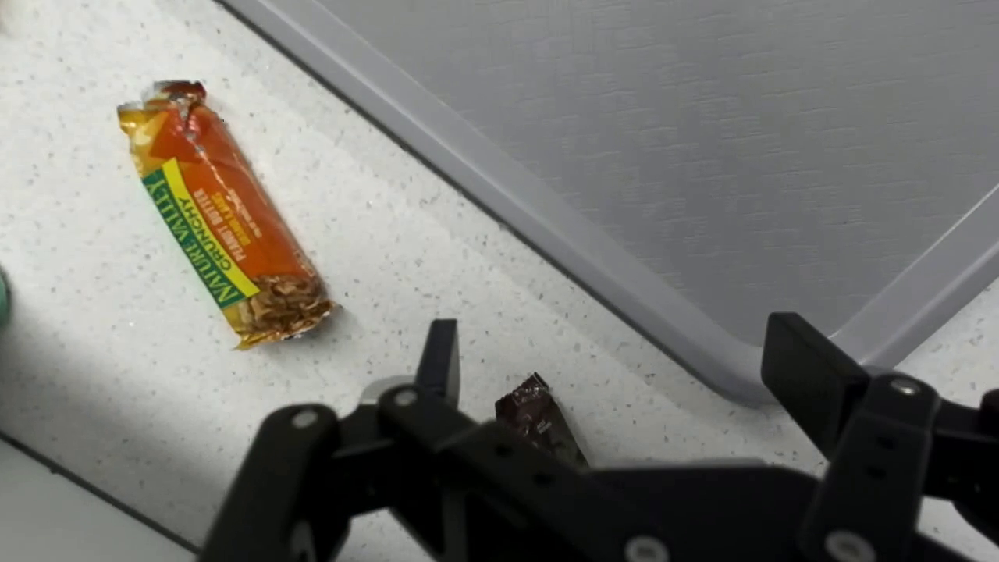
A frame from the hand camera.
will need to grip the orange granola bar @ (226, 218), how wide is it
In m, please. 0.044 meters
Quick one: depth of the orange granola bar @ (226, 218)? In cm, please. 24.6 centimeters
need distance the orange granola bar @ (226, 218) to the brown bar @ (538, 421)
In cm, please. 16.5 centimeters
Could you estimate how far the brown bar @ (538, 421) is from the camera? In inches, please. 10.3 inches
